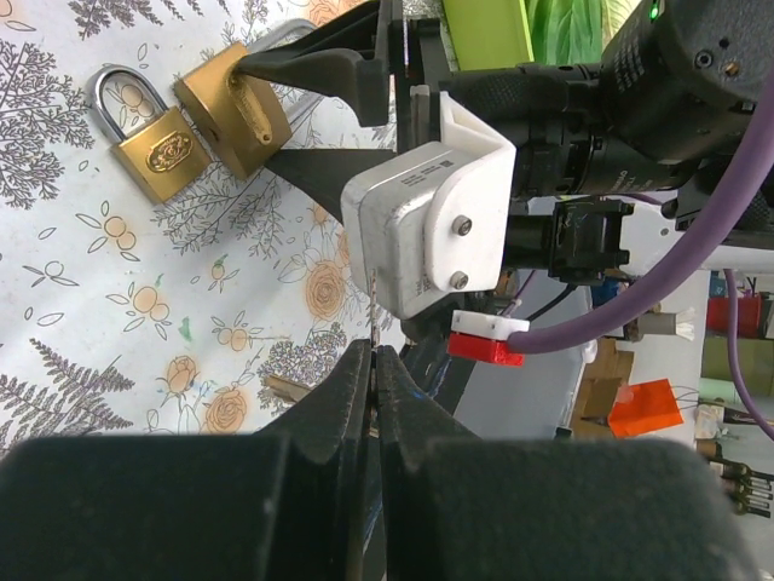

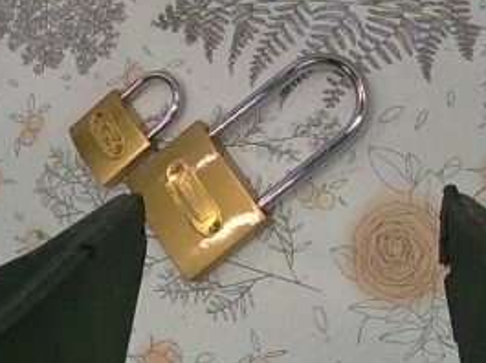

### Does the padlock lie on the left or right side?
left

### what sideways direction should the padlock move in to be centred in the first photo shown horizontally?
right

